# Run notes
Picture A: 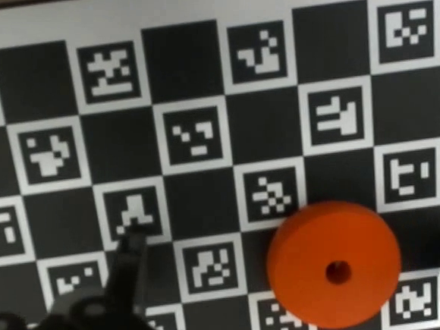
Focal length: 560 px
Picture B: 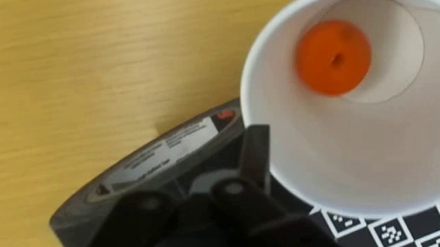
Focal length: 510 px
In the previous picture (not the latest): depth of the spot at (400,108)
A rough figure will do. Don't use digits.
sixteen centimetres
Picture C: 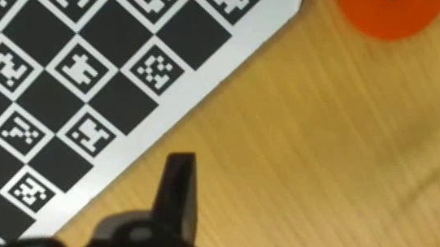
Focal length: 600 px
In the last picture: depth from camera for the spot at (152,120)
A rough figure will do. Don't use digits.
twenty-three centimetres
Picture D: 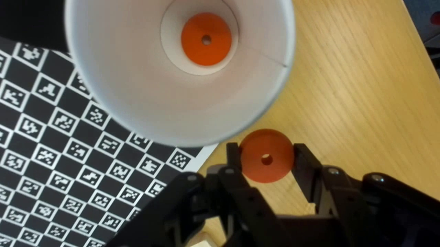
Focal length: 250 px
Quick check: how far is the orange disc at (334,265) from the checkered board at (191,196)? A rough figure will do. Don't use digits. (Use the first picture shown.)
five centimetres
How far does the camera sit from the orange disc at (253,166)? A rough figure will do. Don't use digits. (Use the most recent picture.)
seventeen centimetres
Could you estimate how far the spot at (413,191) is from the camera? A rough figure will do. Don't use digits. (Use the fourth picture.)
eleven centimetres
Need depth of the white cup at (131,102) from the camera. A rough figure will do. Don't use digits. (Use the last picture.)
twelve centimetres
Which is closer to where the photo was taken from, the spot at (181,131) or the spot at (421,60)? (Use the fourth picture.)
the spot at (181,131)
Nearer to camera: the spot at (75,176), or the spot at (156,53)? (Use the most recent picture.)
the spot at (156,53)
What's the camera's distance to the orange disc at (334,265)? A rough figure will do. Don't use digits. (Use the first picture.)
sixteen centimetres
